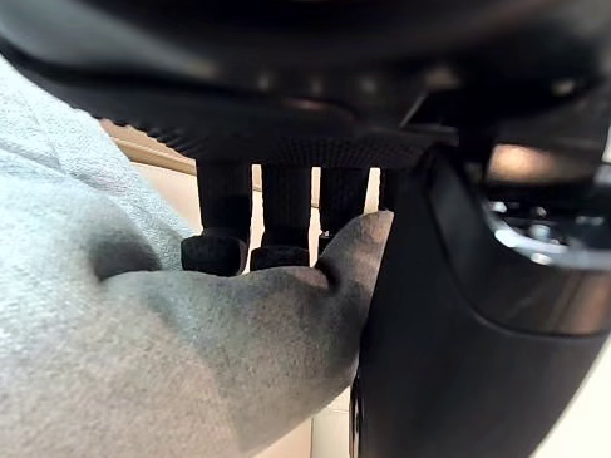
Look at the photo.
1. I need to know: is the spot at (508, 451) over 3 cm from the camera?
yes
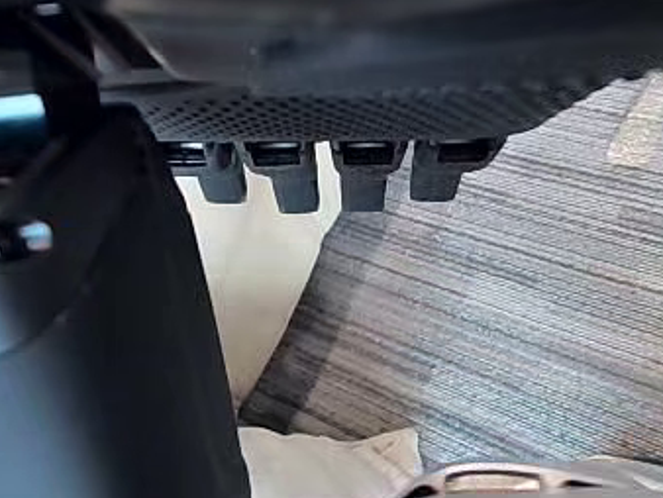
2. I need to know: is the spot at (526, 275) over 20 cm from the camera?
yes
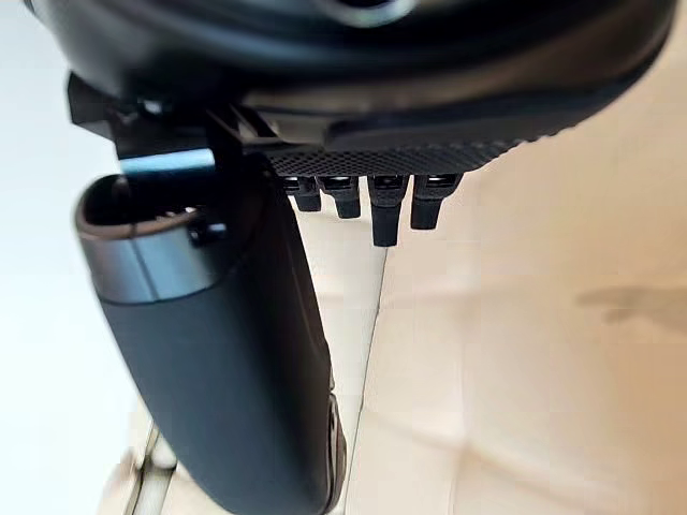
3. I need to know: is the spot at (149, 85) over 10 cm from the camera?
no
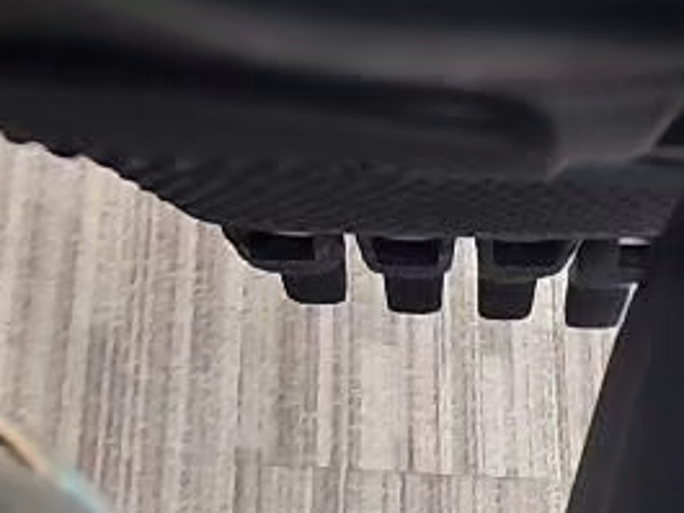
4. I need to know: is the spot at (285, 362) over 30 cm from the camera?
yes
